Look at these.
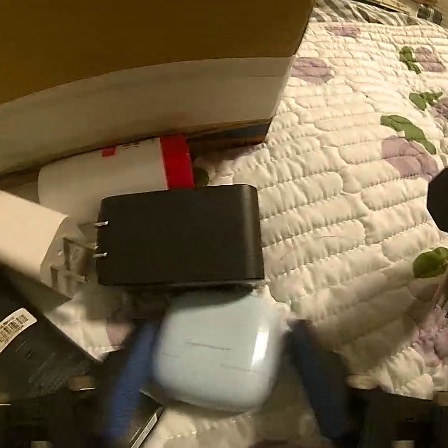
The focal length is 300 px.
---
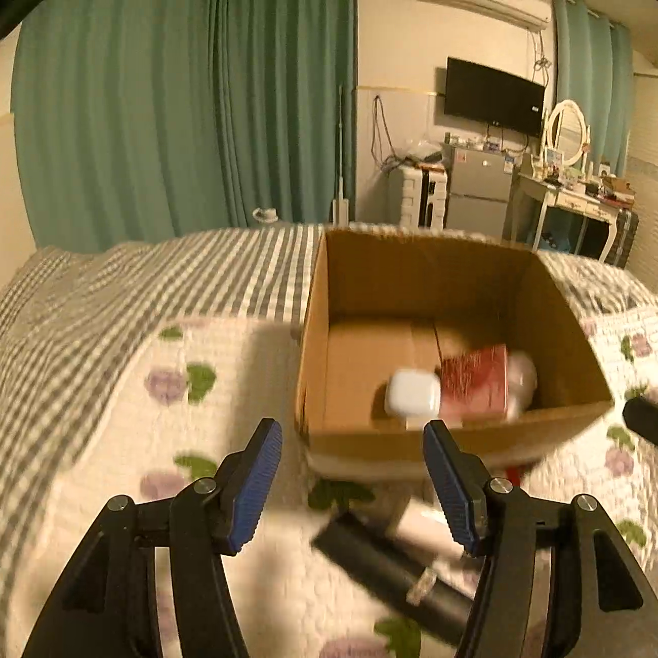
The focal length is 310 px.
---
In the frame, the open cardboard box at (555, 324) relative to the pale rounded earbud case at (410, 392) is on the right.
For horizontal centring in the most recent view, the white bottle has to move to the left.
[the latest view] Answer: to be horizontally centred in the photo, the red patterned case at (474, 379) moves left.
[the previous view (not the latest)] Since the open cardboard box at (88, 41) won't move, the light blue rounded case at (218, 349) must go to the left in the image to meet it.
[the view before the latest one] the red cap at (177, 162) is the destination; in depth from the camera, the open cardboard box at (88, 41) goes farther
